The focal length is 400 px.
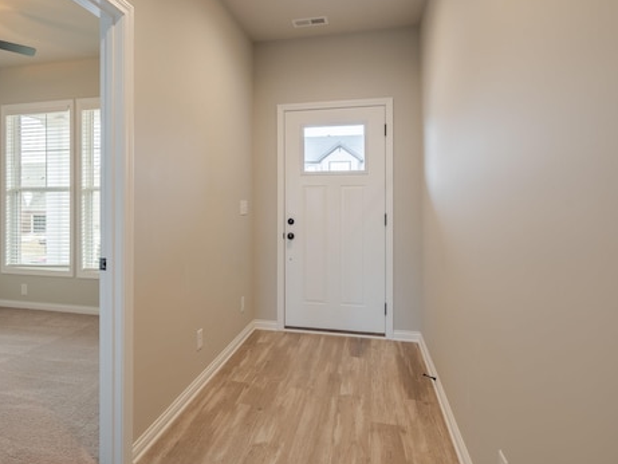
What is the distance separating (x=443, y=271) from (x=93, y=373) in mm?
2569

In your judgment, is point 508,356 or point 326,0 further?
point 326,0

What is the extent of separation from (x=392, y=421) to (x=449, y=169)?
4.79ft

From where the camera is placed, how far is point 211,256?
2844mm

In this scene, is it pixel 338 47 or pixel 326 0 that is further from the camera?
pixel 338 47

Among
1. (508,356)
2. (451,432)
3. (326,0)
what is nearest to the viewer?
(508,356)

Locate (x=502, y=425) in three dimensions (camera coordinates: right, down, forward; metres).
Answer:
(0.65, 0.66, 1.48)

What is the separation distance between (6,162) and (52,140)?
0.67 metres

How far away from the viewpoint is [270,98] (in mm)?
3854

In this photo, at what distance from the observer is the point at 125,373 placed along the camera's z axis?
1.77 metres

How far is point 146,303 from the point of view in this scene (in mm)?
1975

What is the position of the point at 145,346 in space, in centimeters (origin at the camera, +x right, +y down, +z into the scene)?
(-83, 58, 196)

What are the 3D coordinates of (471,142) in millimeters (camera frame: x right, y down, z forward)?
(720, -405, 1888)

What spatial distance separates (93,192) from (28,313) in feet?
5.23

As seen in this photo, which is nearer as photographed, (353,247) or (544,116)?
(544,116)

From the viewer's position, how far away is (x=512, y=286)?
1.38m

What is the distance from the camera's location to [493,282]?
1569 millimetres

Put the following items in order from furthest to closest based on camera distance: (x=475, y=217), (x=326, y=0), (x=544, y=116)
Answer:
(x=326, y=0) → (x=475, y=217) → (x=544, y=116)

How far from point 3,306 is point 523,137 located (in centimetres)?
554

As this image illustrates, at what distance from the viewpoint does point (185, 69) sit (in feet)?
7.84

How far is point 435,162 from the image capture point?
293 centimetres

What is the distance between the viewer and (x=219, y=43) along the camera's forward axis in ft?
9.73

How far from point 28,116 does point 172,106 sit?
134 inches
